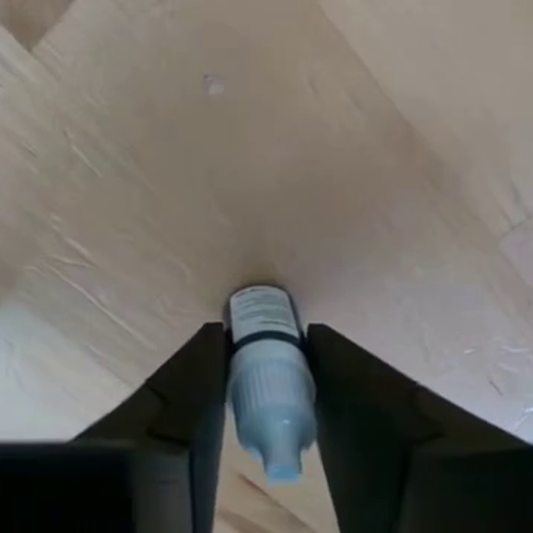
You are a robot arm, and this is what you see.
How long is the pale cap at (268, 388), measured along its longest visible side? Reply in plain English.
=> I make the pale cap at (268, 388) about 2.5 cm.
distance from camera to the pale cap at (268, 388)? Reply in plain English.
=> It's roughly 8.5 cm from the lens.
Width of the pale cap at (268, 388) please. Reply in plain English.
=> 1.4 cm, roughly.
